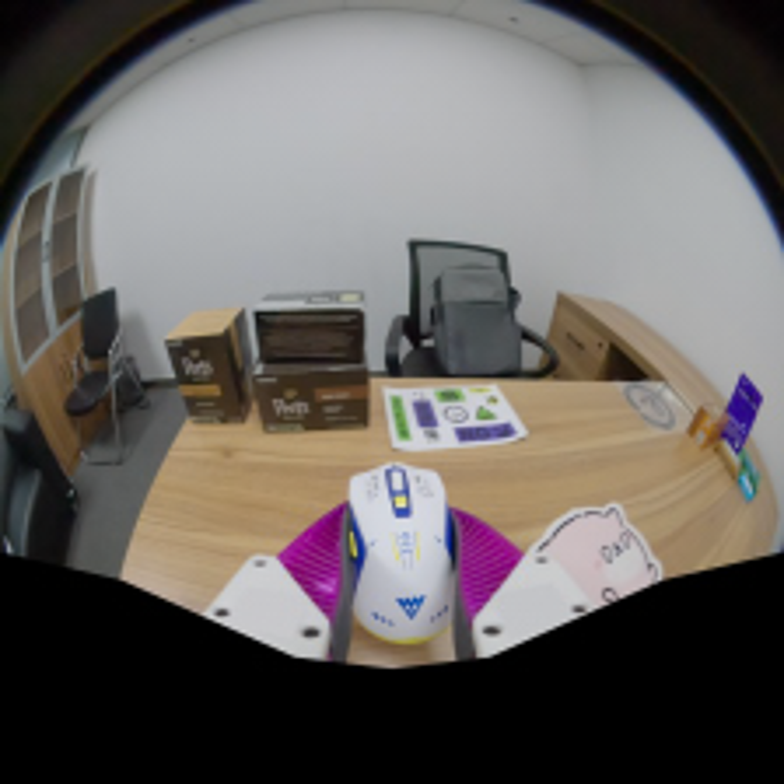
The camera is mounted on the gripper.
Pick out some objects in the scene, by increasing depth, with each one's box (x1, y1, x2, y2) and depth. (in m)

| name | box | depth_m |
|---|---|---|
| pink pig mouse pad | [528, 504, 662, 609] | 0.249 |
| brown cardboard box | [164, 308, 252, 424] | 0.342 |
| brown cardboard box | [252, 364, 371, 434] | 0.373 |
| sticker sheet | [382, 385, 528, 452] | 0.459 |
| wooden cabinet | [550, 294, 676, 382] | 1.002 |
| gray backpack | [434, 266, 522, 378] | 1.055 |
| black chair | [385, 238, 560, 378] | 1.124 |

